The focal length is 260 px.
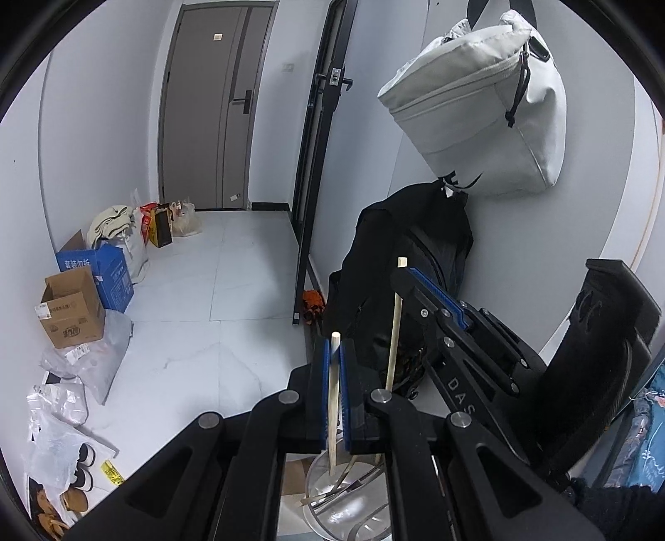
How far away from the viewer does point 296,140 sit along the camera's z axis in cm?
192.1

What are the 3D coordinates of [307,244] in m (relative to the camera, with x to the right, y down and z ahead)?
(-0.086, -0.141, 0.900)

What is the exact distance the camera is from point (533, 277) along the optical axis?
0.885 feet

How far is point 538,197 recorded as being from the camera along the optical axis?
0.248 m

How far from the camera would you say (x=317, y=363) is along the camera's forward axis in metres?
0.094

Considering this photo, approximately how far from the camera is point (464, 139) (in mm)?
210

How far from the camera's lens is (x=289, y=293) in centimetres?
129.3

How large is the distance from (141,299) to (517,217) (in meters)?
1.428

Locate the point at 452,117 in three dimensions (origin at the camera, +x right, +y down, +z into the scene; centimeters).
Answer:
(11.8, -16.3, 19.1)

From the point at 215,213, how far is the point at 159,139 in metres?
0.878

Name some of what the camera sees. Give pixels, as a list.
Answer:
- metal holder (353, 500)

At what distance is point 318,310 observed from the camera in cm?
110.8

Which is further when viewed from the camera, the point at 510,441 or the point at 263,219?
the point at 263,219

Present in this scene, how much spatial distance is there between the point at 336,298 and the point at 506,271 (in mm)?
368

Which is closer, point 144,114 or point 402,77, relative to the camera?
point 402,77

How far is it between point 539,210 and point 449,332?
10.96 inches

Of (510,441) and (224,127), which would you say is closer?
(510,441)

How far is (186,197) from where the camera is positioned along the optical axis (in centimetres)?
194.3
